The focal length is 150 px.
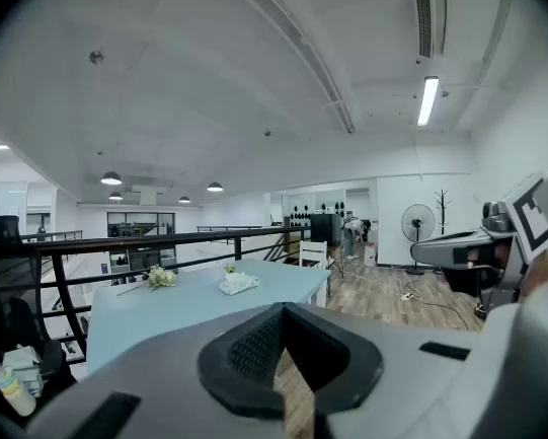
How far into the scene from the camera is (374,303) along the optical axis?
163.2cm

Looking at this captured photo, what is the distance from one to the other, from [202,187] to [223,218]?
1.65 metres

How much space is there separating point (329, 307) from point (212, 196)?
5.62 meters

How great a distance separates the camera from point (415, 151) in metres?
2.49

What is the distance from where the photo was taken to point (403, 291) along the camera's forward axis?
1.76 m

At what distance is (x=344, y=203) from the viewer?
205.25 inches

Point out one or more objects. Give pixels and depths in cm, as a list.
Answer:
- pack (237, 284): 67.9 cm

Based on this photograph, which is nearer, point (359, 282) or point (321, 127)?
point (359, 282)

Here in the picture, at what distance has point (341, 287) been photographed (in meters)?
2.25

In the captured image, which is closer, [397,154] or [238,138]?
[397,154]

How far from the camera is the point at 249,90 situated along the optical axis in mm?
2303

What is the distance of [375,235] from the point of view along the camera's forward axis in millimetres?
3942

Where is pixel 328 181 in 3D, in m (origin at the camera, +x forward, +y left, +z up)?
(3.765, -1.411, 0.982)

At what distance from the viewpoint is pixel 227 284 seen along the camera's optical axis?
67.9 cm

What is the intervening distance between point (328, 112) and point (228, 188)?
161.39 inches

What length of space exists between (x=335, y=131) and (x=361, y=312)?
4.02 metres

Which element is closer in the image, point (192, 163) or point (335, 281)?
point (335, 281)

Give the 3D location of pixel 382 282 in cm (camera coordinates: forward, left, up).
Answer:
(223.4, -192.4, -111.5)
